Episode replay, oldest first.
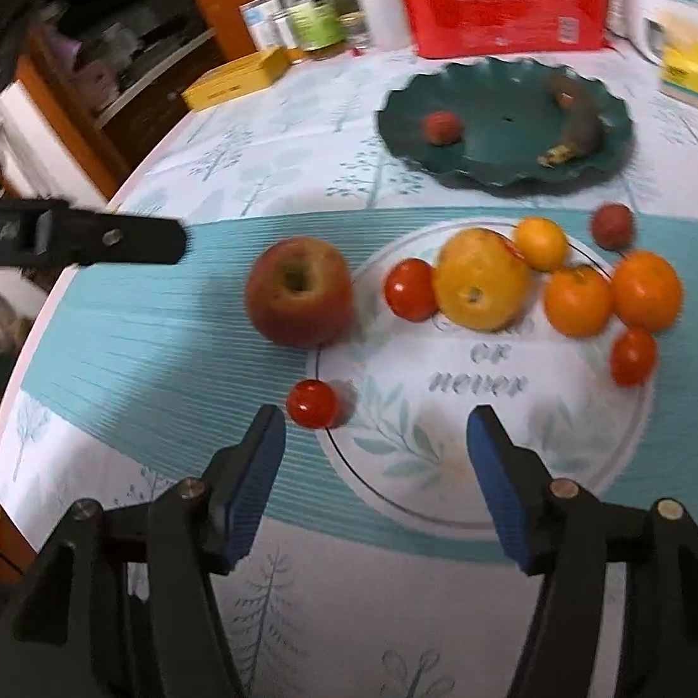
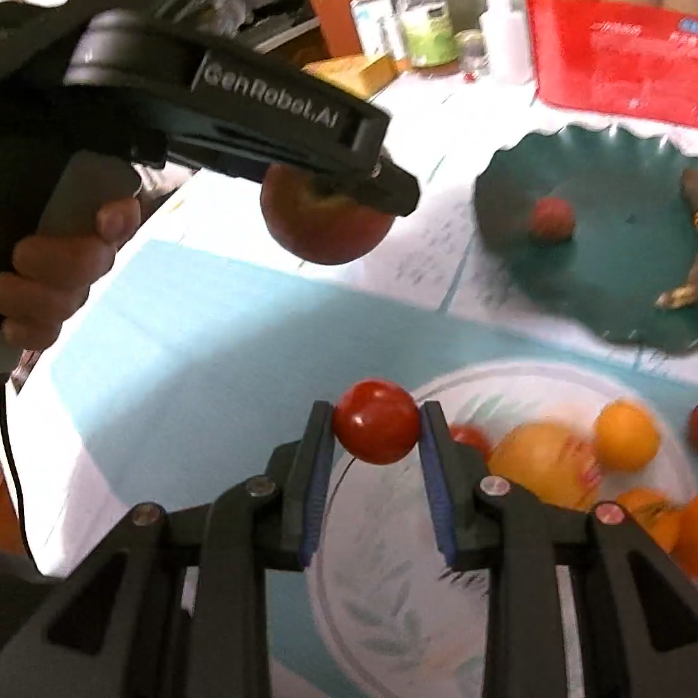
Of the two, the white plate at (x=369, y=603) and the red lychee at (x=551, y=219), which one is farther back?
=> The red lychee
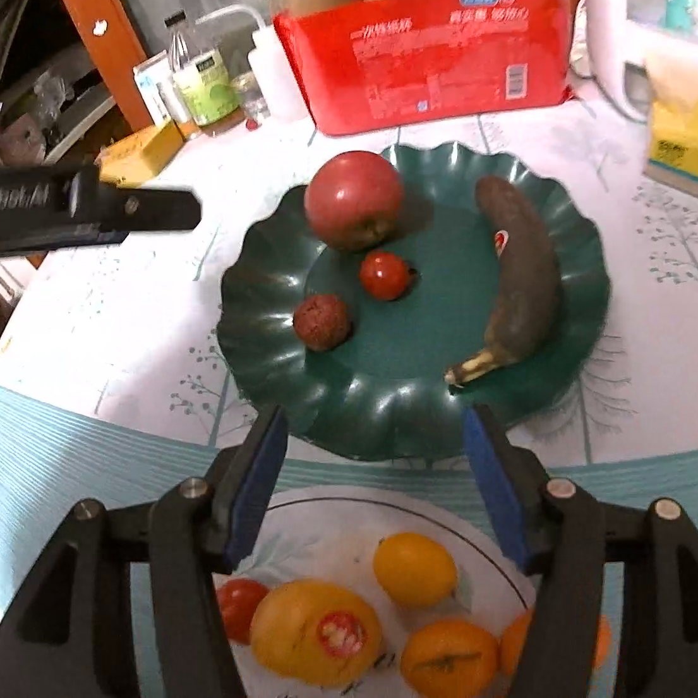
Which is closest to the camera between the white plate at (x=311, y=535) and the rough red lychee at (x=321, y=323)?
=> The white plate
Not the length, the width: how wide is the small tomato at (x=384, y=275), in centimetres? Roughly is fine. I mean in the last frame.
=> 3 cm
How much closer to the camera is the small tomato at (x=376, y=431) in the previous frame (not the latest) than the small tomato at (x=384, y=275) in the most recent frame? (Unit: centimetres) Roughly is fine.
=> 11 cm
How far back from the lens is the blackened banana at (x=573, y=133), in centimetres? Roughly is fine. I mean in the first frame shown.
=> 26 cm
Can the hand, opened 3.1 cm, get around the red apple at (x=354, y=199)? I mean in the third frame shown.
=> No
